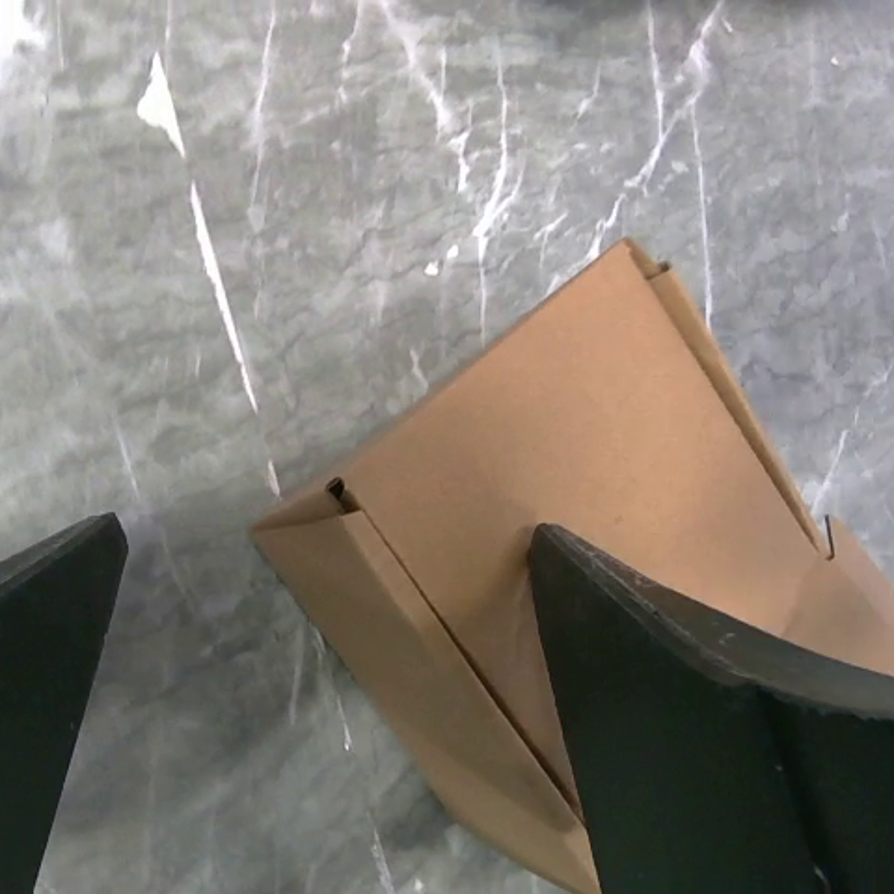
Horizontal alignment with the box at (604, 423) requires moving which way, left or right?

Right.

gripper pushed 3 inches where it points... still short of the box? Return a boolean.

False

